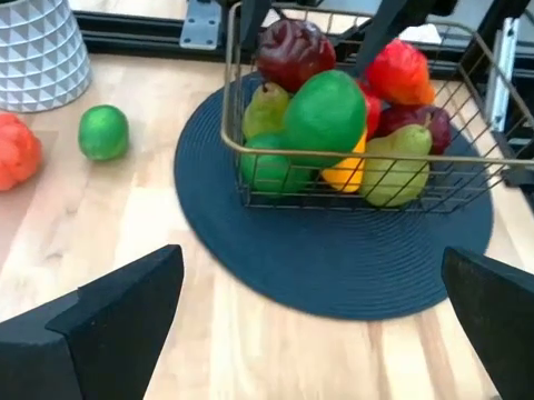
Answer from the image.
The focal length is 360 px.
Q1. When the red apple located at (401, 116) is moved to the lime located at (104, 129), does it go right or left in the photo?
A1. left

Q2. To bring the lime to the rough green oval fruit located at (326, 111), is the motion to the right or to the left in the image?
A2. right

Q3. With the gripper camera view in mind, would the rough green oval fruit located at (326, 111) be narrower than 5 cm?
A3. nope

